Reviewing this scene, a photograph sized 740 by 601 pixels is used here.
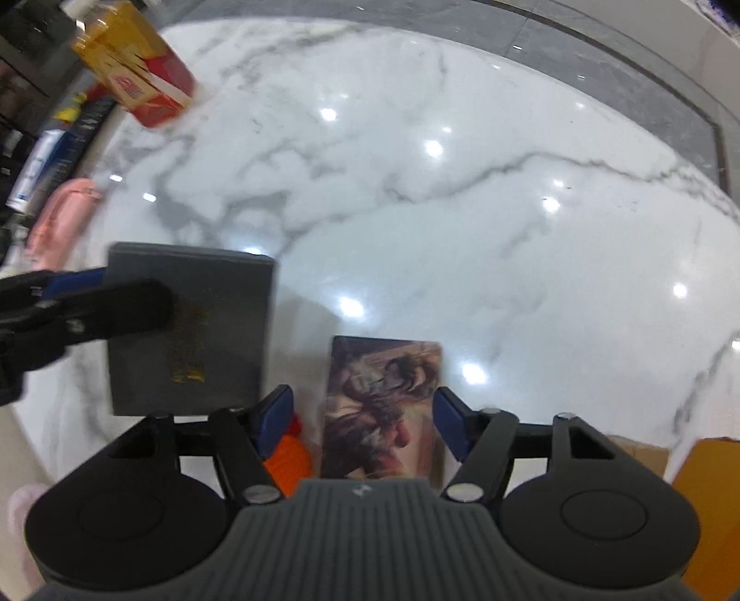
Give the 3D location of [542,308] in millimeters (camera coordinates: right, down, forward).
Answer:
(100, -4, 186)

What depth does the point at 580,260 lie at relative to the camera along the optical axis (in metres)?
0.188

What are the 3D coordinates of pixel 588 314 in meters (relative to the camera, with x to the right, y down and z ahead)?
(0.131, 0.000, 0.180)

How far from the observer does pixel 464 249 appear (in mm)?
202

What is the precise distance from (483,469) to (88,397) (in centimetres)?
34.0

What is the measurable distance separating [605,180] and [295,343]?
0.807ft

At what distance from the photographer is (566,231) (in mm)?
192

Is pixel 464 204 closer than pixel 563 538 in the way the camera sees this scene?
No

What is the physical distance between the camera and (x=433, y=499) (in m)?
0.054

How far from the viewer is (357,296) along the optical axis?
0.681 ft

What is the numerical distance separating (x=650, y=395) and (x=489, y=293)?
0.130 m

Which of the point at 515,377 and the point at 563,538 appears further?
the point at 515,377

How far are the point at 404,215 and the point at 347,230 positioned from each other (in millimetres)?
38

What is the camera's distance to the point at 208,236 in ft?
0.725

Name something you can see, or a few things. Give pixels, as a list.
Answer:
- orange knitted toy (289, 456)
- cardboard box (640, 456)
- illustrated box (384, 412)
- orange bin (707, 509)

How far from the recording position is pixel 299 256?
0.220 metres

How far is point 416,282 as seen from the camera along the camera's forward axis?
0.203 meters
